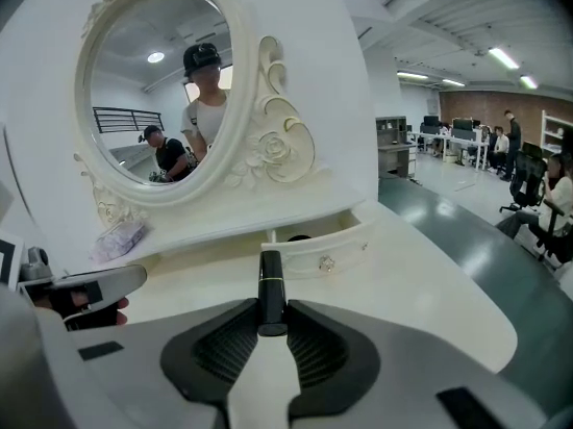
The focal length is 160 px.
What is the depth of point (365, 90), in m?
0.283
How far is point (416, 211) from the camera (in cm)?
162.8
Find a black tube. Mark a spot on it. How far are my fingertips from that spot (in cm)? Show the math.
Where the fingertips would meet: at (265, 295), depth ≈ 10.7 cm
Black tube: at (271, 272), depth ≈ 12.2 cm
Ahead = object depth - fingertip depth = 12.2 - 10.7 = 1.5 cm
Right of the fingertips ≈ 0.4 cm
Down from the fingertips ≈ -1.3 cm
Straight-line distance = √(ahead² + right² + down²) = √(1.5² + 0.4² + (-1.3)²) = 2.0 cm
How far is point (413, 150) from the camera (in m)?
2.589
